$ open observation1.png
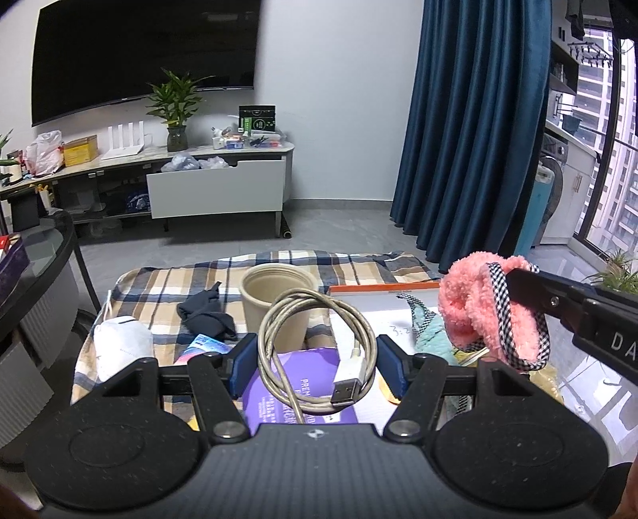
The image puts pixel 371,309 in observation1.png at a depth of 13.9 inches.
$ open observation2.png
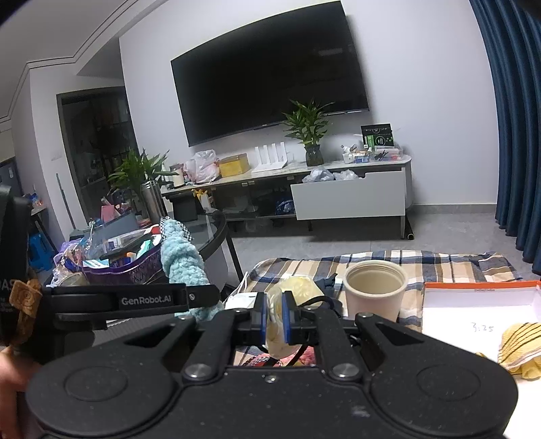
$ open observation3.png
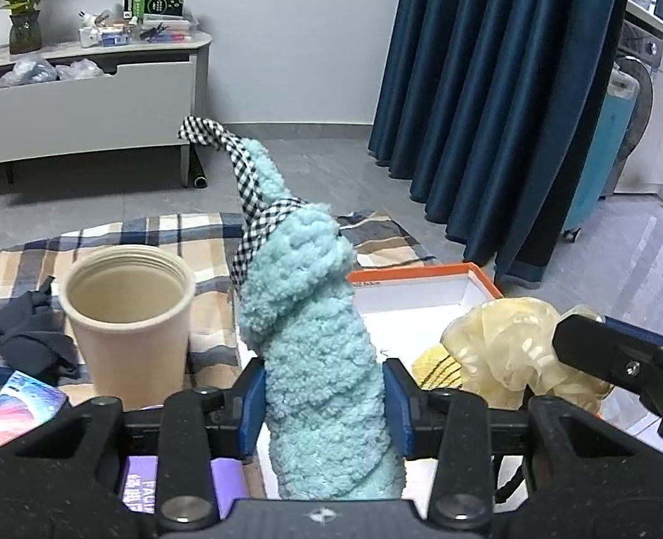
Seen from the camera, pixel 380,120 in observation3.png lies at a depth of 53.9 inches.
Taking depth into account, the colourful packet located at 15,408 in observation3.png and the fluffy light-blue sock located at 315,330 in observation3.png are 8.3 inches apart.
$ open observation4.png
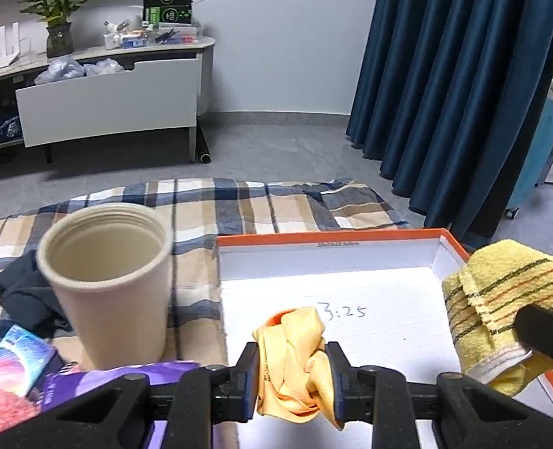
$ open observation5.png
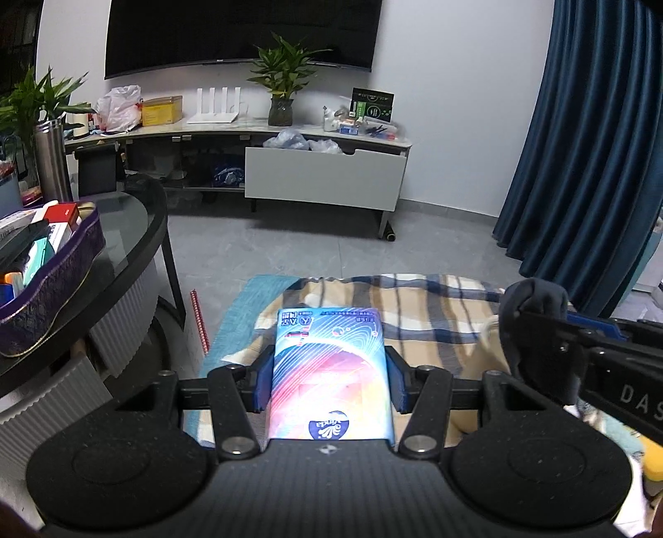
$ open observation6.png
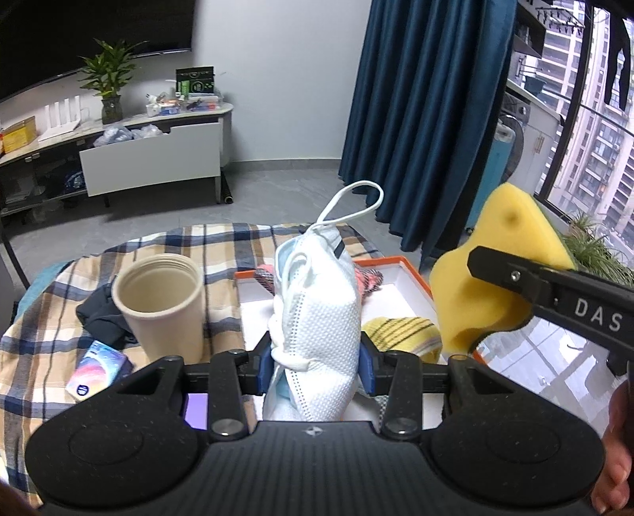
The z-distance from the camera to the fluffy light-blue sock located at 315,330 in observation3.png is 4.7 inches.
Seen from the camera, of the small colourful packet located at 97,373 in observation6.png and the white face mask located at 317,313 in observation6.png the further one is the small colourful packet.
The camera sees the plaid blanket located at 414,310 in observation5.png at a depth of 13.7 inches.
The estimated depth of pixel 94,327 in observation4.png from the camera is 6.8 inches.
